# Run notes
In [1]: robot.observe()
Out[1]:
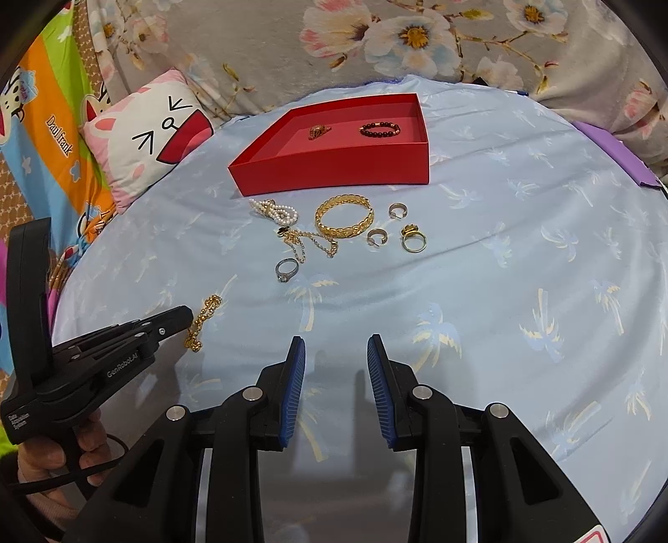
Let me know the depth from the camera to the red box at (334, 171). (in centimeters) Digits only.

26.7

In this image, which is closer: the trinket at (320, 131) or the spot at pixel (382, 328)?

spot at pixel (382, 328)

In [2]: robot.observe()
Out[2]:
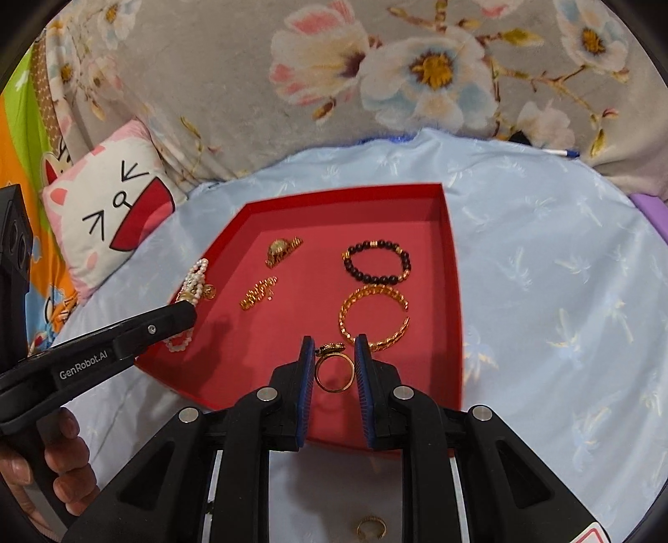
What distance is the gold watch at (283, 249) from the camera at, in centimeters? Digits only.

27.8

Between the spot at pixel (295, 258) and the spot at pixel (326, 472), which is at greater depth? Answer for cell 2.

spot at pixel (295, 258)

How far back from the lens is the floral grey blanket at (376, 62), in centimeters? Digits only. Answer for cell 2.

28.4

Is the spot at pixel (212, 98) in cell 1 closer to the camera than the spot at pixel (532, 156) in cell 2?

nope

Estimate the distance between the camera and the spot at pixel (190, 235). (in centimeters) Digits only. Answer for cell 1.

29.9

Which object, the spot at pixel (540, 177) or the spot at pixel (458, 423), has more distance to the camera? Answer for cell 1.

spot at pixel (540, 177)

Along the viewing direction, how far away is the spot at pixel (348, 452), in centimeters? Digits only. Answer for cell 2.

13.8

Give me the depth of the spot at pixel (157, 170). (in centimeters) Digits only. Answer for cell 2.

46.0

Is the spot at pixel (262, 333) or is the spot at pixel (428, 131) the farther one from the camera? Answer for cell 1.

spot at pixel (428, 131)

